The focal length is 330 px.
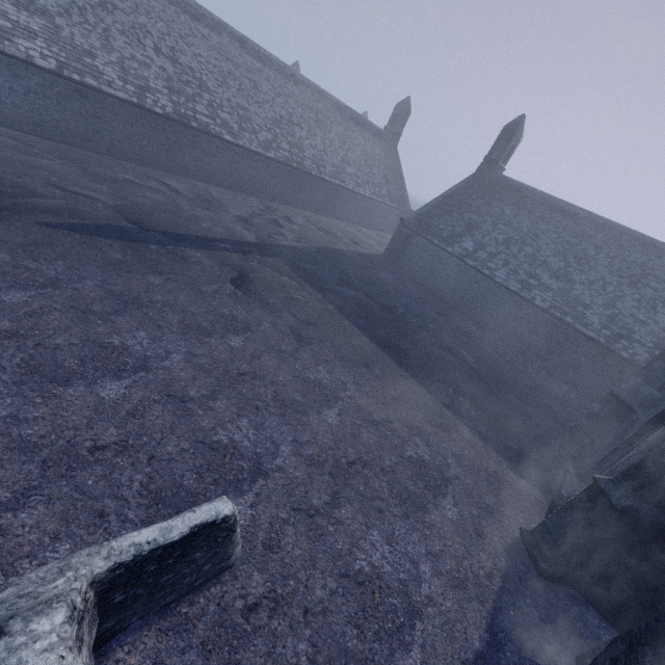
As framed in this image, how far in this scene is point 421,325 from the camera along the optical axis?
16.8m

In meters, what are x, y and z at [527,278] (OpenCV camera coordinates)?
(12.30, -3.38, 20.98)

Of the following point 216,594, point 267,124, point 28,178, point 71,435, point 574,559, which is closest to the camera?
point 216,594

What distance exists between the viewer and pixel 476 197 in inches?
1008

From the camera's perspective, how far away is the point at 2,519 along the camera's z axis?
412cm

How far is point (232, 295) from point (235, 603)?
8.53 metres

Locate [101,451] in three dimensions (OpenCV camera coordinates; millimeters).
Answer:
(-3669, 1888, 5277)

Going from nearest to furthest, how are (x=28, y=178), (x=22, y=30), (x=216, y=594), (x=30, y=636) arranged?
(x=30, y=636), (x=216, y=594), (x=28, y=178), (x=22, y=30)

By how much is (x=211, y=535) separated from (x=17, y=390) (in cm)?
446

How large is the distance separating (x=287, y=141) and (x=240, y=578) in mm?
27572

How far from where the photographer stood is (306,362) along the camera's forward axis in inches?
384

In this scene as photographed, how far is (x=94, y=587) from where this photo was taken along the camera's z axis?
273 cm

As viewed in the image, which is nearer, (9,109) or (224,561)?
(224,561)

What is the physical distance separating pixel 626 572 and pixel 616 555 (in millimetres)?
312

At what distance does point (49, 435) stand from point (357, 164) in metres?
33.3

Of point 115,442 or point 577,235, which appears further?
point 577,235

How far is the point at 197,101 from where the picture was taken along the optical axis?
20.2 m

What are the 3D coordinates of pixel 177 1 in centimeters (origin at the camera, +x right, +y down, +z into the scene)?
(-959, -2044, 2053)

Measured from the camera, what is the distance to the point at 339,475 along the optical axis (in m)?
6.89

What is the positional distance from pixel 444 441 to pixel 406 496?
2.79 meters

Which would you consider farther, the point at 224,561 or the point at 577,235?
the point at 577,235

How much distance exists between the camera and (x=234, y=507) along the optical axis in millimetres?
3799

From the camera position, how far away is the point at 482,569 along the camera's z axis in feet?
21.3
